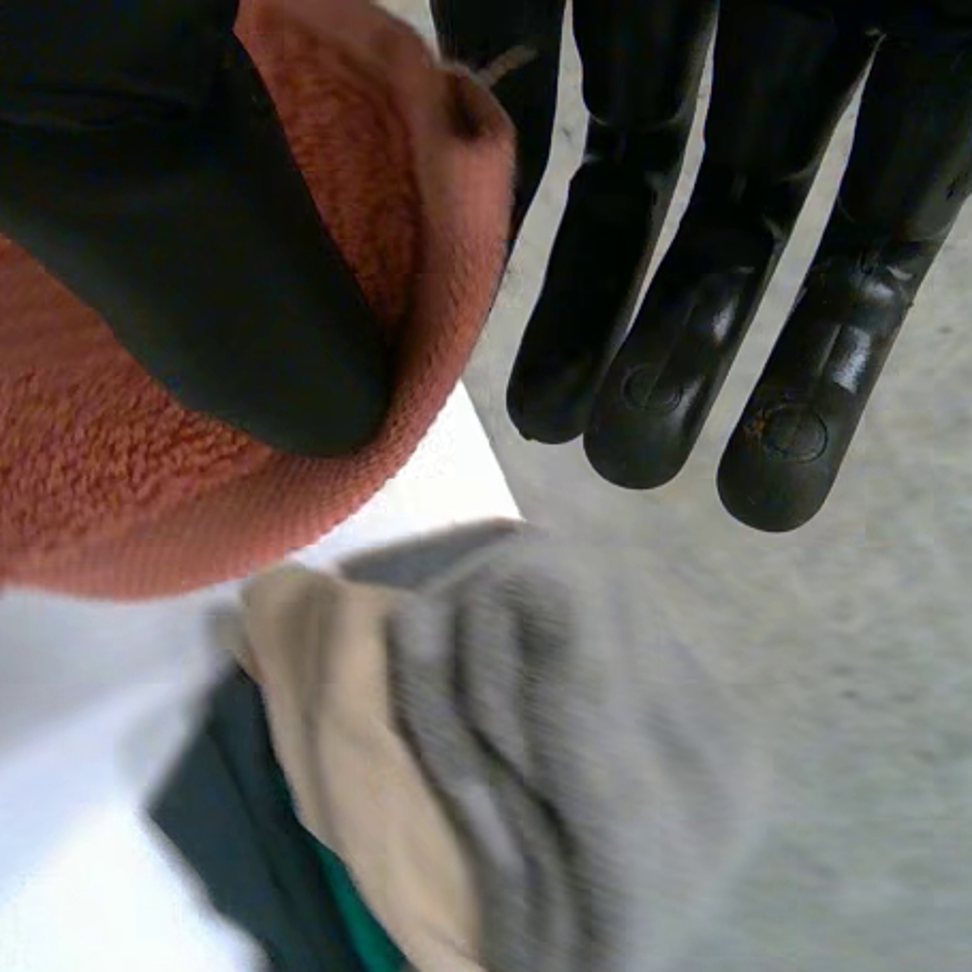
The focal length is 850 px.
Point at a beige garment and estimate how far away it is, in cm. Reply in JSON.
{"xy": [312, 624], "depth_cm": 33.0}
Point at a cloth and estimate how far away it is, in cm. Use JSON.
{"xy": [221, 806], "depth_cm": 34.1}
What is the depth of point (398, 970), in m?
0.335
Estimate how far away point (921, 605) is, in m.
0.650
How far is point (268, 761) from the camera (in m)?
0.347
